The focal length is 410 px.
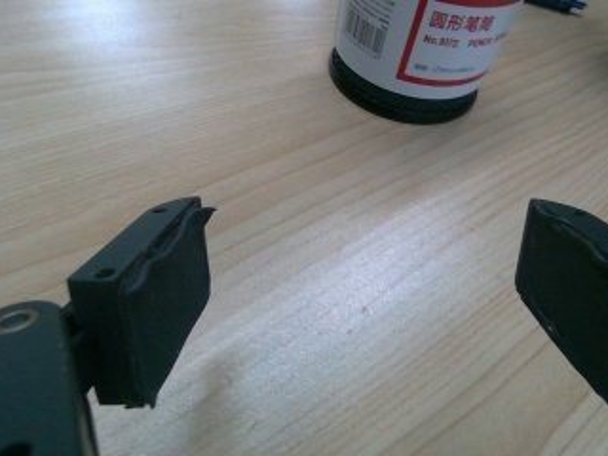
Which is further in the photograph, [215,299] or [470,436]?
[215,299]

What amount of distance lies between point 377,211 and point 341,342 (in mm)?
58

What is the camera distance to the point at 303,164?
0.592 ft

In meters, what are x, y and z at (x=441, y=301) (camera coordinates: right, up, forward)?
(0.050, -0.027, 0.146)

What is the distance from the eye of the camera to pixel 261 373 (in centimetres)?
12.7

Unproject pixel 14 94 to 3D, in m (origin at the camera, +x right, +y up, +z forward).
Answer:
(-0.126, 0.059, 0.191)

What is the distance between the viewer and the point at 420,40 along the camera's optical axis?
17.2cm

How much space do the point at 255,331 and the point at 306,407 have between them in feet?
0.094

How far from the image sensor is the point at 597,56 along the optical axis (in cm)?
26.5

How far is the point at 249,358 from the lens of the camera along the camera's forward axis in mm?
130

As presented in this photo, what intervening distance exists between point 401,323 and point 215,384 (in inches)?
2.48

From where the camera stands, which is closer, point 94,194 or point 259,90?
point 94,194

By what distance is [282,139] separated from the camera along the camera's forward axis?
0.188 metres

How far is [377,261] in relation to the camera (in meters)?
0.154

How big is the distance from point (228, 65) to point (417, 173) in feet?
0.372

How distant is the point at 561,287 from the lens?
0.269 ft

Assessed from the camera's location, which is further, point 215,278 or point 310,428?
point 215,278

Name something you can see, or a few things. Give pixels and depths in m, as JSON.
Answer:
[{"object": "pen holder", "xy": [415, 52], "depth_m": 0.176}]
